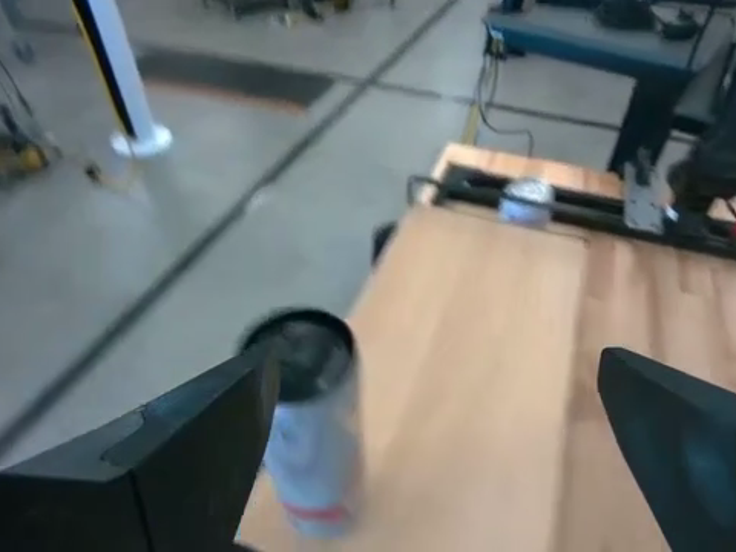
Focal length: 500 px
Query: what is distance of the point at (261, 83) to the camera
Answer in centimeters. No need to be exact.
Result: 321 cm.
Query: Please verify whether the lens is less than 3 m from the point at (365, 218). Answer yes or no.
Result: Yes.
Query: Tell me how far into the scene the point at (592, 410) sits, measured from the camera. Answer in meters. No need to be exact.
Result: 0.54 m.
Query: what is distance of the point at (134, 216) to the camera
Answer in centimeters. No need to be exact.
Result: 224 cm.
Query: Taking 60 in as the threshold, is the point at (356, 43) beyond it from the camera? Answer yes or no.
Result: Yes.
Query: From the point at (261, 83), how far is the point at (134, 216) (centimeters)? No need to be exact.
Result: 141 cm.
